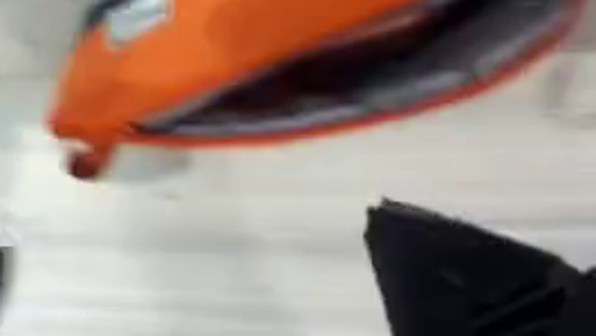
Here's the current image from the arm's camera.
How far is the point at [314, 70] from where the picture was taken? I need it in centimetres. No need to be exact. 32 cm.
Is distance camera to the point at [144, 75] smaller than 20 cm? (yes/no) No.
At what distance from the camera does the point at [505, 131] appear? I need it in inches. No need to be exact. 16 in.
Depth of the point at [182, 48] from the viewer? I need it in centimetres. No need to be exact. 32 cm.
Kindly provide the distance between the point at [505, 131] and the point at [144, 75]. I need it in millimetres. 169 mm.
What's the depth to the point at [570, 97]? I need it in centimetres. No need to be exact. 38 cm.
